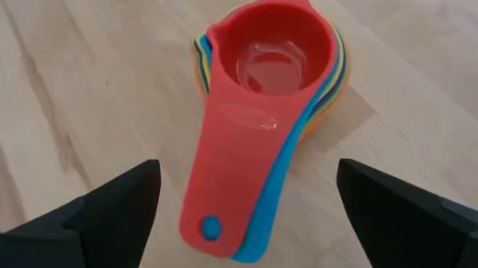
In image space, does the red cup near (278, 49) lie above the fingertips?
Yep.
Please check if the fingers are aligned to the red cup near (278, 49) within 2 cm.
Nope
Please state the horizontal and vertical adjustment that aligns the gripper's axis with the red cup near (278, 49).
Move 23 mm to the right and 34 mm up.
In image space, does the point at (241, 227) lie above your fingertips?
Nope.
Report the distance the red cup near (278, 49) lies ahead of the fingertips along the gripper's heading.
79 mm along the approach axis.
